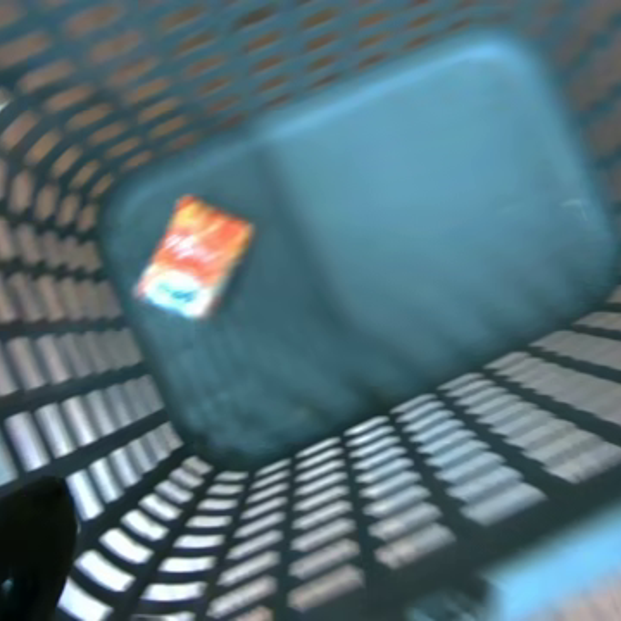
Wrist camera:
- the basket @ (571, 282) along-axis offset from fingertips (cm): 32.3
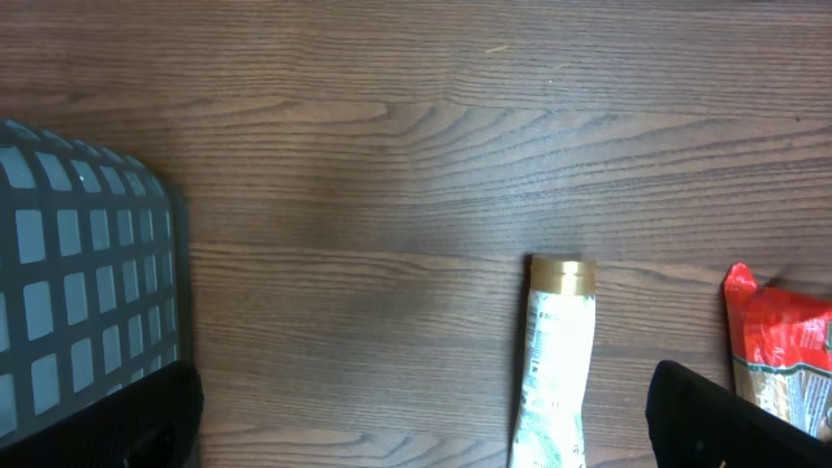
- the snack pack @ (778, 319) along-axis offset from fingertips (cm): 19.5
